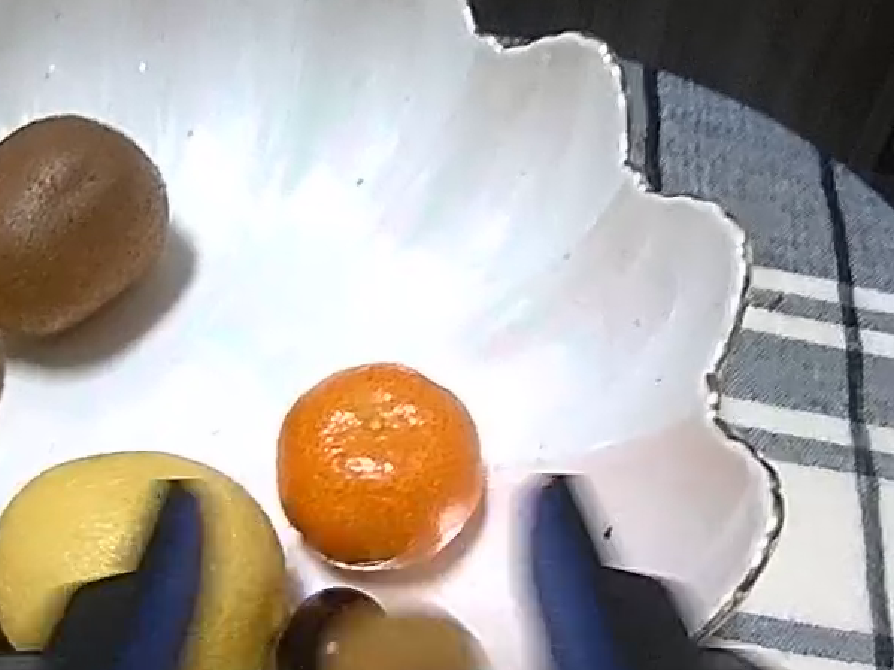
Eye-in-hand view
If a robot that mixes up left and right were told to grab the one on the right in this view, which of the dark cherry at x=306, y=652 or the kiwi would it grab?
=> The kiwi.
Cropping slivers off the image's upper edge, which object is lost sooner, the tangerine at x=378, y=461 or the kiwi?
=> The kiwi.
With a dark bar growing down from the image's top, would the dark cherry at x=306, y=652 stay uncovered longer than the kiwi?
=> Yes.
An arm moving in from the image's right side grabs the first object it reaches horizontally. Which is it, the kiwi or the dark cherry at x=306, y=652?
=> The dark cherry.
